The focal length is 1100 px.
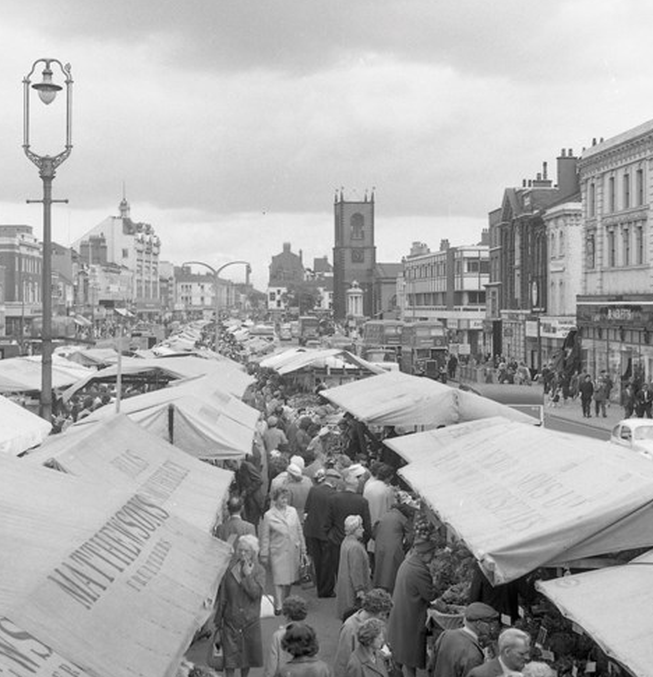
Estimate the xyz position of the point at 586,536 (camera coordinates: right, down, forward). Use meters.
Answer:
(1.84, 1.40, 7.92)

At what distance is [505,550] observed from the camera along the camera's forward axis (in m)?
7.95

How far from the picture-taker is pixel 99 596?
5.84 meters

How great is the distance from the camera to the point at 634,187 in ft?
167

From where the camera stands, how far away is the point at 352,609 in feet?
32.4

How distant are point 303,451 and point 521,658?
13198 millimetres

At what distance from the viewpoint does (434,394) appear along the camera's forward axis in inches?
695

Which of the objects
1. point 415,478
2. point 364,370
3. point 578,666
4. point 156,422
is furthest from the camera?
point 364,370

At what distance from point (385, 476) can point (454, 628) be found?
549 cm

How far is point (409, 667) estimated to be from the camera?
9.98 meters

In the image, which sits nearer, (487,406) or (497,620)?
(497,620)

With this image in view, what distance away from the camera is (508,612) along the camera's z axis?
377 inches

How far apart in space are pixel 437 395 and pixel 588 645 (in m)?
9.61

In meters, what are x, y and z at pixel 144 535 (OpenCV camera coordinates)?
(-1.26, 1.36, 7.63)

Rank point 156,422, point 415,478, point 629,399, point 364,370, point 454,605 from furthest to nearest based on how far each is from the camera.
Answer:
point 629,399, point 364,370, point 156,422, point 415,478, point 454,605

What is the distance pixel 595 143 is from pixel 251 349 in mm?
22700

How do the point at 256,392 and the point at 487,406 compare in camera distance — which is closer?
the point at 487,406

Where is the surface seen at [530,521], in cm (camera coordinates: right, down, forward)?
(153, 137, 839)

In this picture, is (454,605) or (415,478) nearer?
(454,605)

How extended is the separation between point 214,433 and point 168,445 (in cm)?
237

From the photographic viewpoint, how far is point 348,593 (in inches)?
433

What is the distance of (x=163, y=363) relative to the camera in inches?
1106

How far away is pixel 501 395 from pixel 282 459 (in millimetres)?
13951
